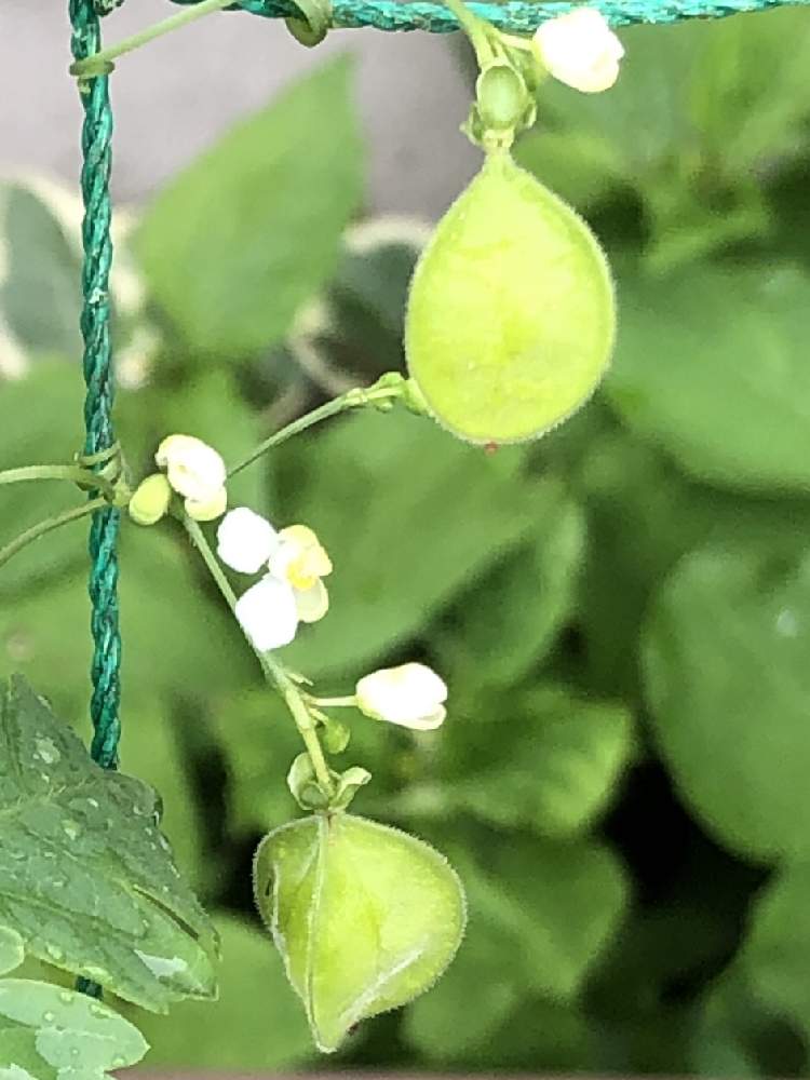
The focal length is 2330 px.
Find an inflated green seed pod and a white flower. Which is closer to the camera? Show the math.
Inflated green seed pod: pixel (509, 309), depth ≈ 15.1 cm
White flower: pixel (283, 574), depth ≈ 17.3 cm
Comparison: 15.1 < 17.3
Closer: inflated green seed pod
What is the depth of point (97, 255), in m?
0.165
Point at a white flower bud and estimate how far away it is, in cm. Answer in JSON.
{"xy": [404, 697], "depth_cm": 17.0}
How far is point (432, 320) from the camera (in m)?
0.151
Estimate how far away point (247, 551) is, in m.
0.171
